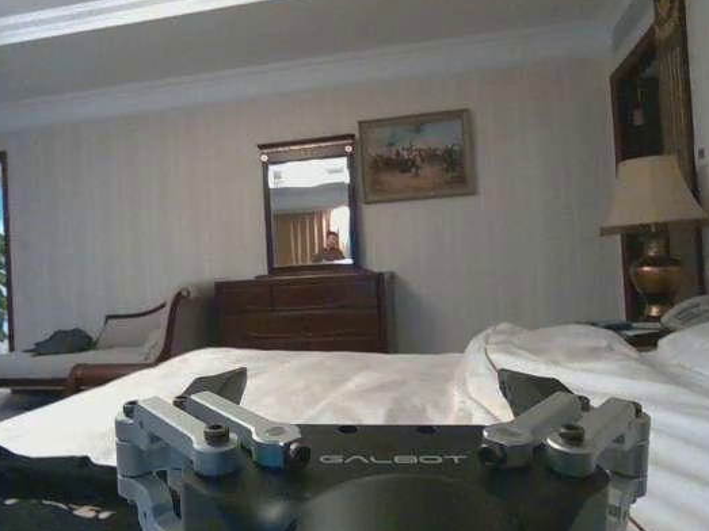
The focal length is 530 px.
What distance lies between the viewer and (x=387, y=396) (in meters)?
1.128

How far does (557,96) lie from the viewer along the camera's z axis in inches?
142.03

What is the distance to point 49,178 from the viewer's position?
171.46 inches

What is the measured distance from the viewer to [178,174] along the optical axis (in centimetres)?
413.6

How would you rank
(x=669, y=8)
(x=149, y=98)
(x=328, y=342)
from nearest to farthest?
(x=669, y=8) < (x=328, y=342) < (x=149, y=98)

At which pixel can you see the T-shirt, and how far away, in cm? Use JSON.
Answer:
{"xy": [15, 518], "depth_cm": 62.2}

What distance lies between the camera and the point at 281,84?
3.972m

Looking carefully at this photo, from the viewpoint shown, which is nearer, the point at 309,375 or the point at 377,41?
the point at 309,375

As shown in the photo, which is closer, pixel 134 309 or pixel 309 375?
pixel 309 375

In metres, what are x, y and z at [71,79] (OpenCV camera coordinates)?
(-2.151, -1.417, 3.962)

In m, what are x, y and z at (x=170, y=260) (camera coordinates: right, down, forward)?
(-1.447, -0.038, 4.149)

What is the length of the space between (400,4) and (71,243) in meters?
3.163

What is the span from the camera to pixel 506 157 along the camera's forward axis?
3.672 meters

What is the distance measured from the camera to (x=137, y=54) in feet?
11.800

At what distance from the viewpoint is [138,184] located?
4201mm

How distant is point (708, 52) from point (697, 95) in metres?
0.188

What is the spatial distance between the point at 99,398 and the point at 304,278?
7.016 ft

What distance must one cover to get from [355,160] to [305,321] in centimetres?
124.8
